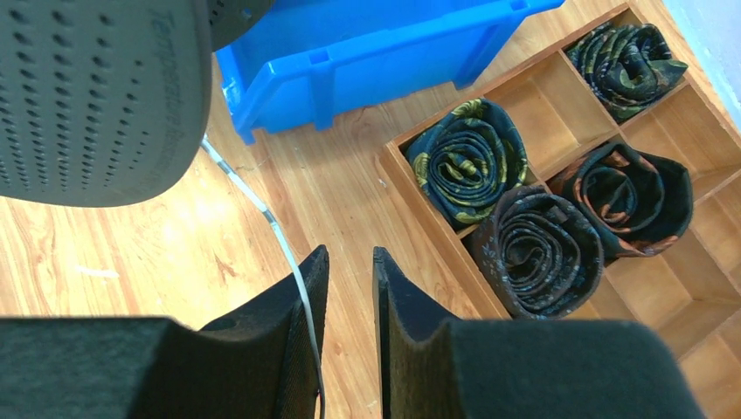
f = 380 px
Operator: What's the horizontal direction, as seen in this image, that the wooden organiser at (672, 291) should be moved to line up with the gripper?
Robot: left
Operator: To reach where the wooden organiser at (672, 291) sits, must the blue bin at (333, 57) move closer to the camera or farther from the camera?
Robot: farther
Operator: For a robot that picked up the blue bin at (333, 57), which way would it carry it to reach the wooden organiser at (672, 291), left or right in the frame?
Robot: right
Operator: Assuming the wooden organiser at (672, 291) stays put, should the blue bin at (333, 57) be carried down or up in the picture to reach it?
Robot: down
